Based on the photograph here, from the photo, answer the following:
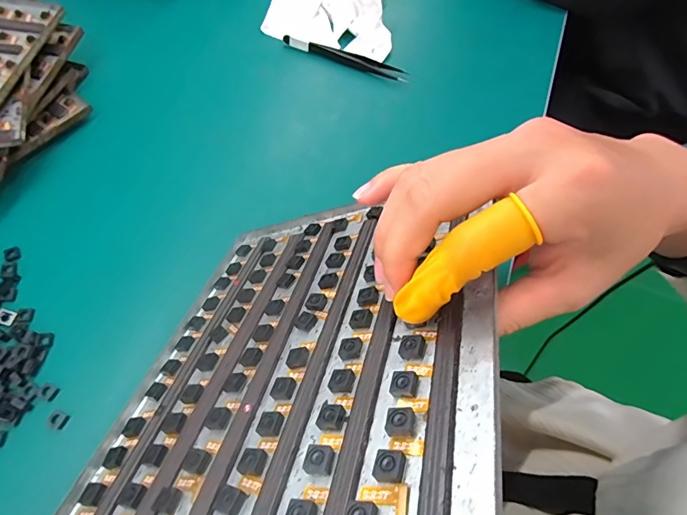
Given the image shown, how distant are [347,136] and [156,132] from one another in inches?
6.32

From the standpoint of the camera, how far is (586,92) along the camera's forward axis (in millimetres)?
628

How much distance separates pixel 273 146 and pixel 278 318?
188 mm

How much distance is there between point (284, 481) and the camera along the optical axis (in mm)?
147

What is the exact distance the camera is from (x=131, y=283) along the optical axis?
322 millimetres

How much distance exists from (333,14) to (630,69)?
0.445m

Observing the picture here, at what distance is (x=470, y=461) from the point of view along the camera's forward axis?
125mm

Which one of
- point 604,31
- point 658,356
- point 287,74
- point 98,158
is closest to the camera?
point 98,158

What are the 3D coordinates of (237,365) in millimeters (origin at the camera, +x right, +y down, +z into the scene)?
(-51, 52, 207)

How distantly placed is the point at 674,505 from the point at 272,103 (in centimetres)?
37.6

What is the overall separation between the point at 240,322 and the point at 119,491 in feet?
0.306

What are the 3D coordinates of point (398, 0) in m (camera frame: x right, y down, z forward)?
(0.059, -0.279, 0.468)

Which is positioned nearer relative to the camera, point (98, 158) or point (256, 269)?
point (256, 269)

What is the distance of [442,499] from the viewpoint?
11.8cm

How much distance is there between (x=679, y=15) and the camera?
544 millimetres

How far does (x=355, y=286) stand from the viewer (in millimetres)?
211

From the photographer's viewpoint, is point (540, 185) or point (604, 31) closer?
point (540, 185)

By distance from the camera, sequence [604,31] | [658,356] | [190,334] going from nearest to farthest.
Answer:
[190,334], [658,356], [604,31]

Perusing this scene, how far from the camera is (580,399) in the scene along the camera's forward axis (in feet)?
1.275

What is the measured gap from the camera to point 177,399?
0.207 metres

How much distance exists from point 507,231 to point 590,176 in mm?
30

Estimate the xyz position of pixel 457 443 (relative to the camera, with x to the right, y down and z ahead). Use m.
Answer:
(0.035, 0.057, 0.131)

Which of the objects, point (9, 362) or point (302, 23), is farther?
point (302, 23)
